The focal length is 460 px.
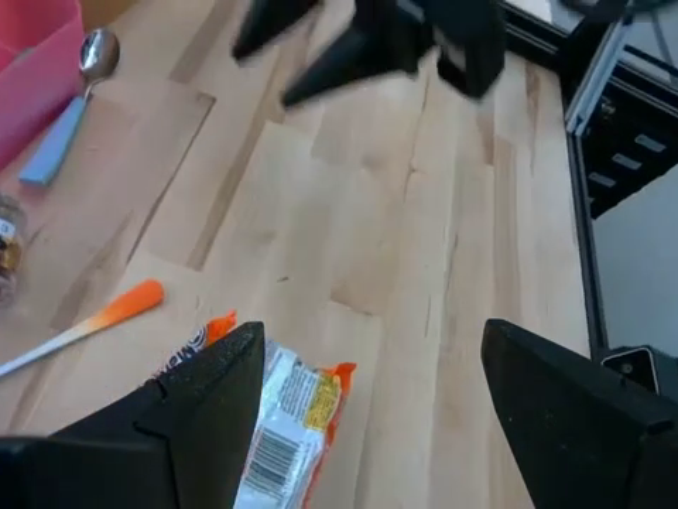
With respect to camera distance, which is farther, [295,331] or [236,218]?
[236,218]

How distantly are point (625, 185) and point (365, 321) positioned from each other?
59.1cm

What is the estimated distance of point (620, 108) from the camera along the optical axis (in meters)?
0.619

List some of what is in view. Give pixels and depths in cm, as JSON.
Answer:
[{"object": "orange-handled spoon", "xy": [92, 325], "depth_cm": 26.0}]

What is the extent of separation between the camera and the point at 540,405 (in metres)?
0.082

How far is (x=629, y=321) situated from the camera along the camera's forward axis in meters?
1.601

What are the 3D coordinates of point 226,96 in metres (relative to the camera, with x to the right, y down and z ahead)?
(-0.095, -0.132, 0.384)

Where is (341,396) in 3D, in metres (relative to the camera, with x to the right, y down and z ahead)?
(0.001, 0.083, 0.265)

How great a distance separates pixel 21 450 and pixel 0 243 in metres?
0.251

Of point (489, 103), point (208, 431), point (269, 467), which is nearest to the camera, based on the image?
point (208, 431)

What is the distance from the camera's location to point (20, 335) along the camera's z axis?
0.248 m

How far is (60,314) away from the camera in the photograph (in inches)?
10.23

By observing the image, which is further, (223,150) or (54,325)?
(223,150)

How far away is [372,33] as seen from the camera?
0.239 meters

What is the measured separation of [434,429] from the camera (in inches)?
11.94

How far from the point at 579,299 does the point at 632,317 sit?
1465 millimetres

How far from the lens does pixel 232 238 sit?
322 millimetres

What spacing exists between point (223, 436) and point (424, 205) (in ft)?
1.132
